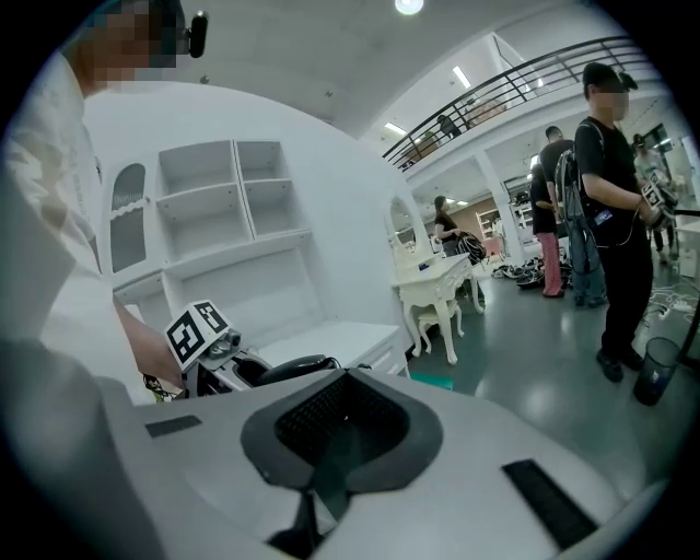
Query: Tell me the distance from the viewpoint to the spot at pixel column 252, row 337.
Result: about 77.5 cm
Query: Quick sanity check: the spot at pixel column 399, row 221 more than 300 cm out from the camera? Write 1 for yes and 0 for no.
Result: 0
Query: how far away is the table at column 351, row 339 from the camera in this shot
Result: about 59.0 cm
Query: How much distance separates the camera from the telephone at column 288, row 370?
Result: about 20.2 cm
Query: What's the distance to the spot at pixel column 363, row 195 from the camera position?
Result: about 139.0 cm
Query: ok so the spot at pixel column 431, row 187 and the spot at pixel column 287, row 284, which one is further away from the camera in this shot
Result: the spot at pixel column 431, row 187
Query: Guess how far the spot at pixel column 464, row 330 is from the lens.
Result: about 148.5 cm
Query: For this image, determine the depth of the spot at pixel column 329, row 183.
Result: about 119.1 cm
